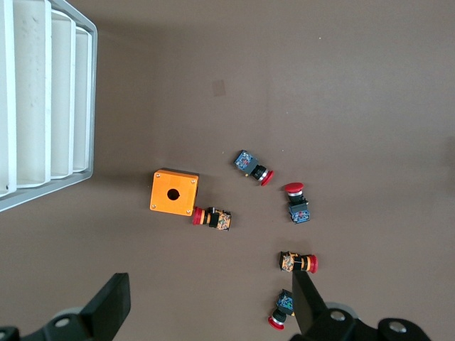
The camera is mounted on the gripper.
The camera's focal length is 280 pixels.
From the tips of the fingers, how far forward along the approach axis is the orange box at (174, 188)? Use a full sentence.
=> Counting only the direction the gripper points, the orange box is ahead of the jaw tips by 33.5 cm.
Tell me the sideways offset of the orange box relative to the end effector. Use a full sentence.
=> To line the gripper up with the orange box, it needs to move 9.0 cm left.
